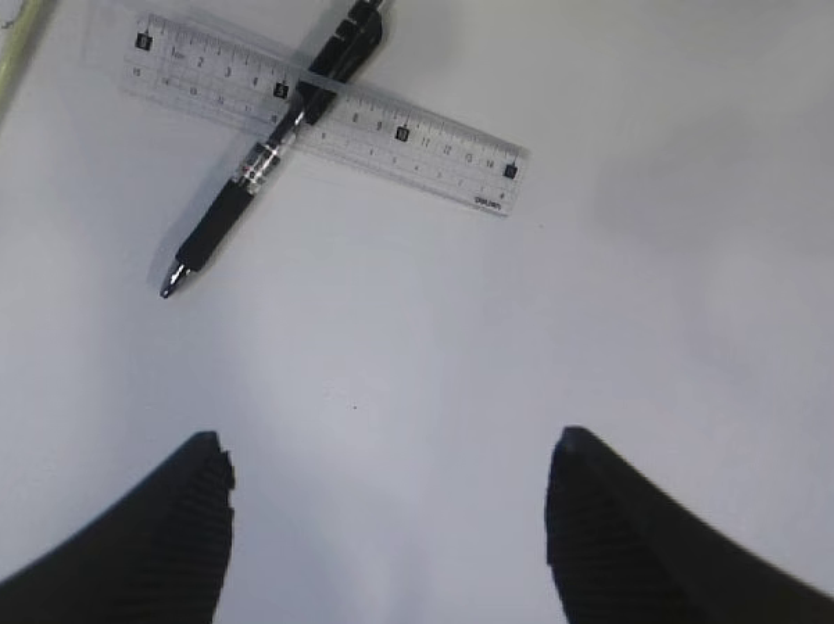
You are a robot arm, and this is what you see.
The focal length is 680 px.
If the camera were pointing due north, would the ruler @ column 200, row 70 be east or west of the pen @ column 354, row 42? west
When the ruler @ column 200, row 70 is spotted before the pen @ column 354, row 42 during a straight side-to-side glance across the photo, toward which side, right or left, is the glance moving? right
